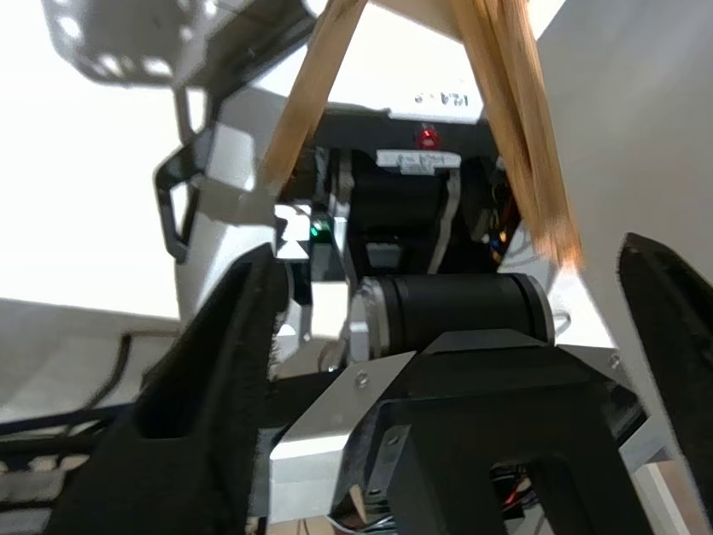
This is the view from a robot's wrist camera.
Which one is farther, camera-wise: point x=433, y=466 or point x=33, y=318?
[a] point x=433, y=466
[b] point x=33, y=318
b

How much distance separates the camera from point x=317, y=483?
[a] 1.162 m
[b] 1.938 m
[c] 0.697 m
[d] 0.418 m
d

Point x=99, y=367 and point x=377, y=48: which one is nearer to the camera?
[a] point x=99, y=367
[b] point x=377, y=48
b

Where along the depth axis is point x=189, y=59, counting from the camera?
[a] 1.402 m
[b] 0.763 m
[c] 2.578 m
b

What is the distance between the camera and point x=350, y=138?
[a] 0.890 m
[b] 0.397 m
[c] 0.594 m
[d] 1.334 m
c

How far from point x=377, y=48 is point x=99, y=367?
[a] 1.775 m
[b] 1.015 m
b

